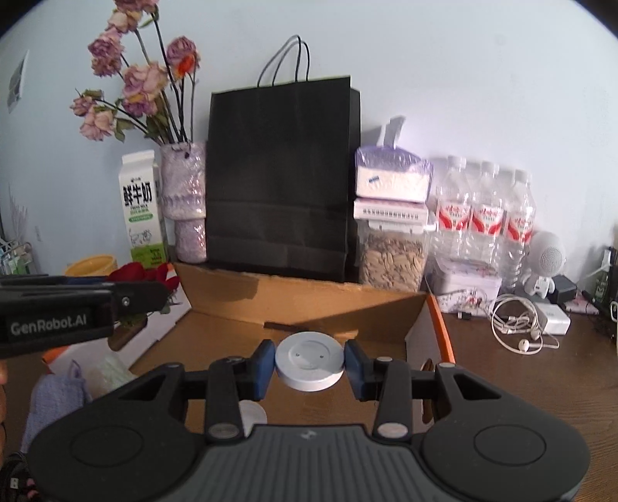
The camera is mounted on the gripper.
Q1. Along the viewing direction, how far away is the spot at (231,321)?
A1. 0.36 m

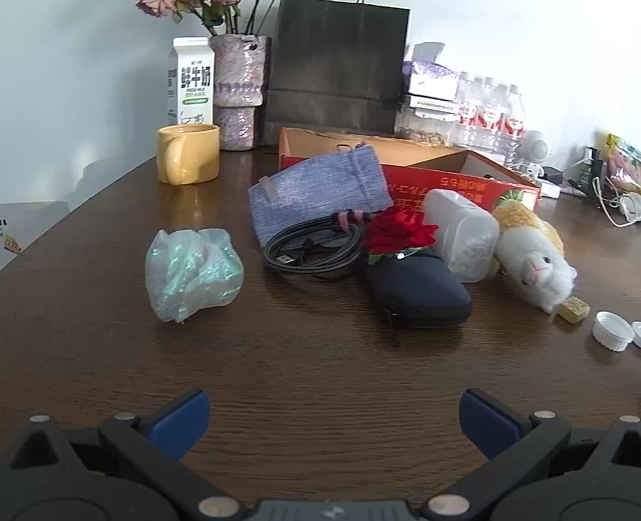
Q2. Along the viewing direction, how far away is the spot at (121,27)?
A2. 0.72 m

